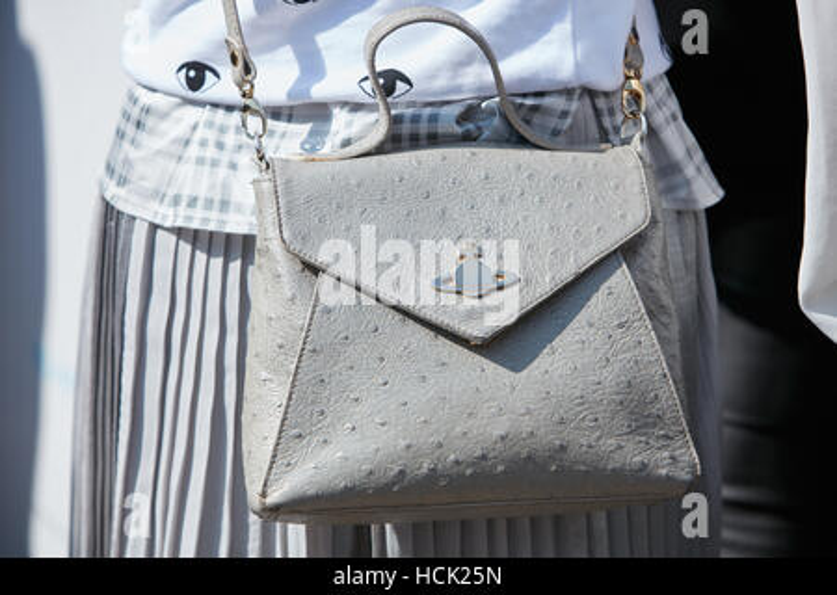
Compute the depth of the pleated gray skirt located at x=199, y=400 in camera coordinates.
[A] 1.061 m
[B] 0.518 m
[C] 0.124 m
[D] 0.253 m
A
Need to know how long the bag flap located at x=462, y=227 is before moving on.
[A] 0.120 m
[B] 0.229 m
[C] 0.436 m
B
What is the distance between the pleated gray skirt located at x=199, y=400 and the bag flap located at x=462, y=227, measured point to point?
[A] 0.237 m
[B] 0.138 m
[C] 0.405 m
[D] 0.081 m
A
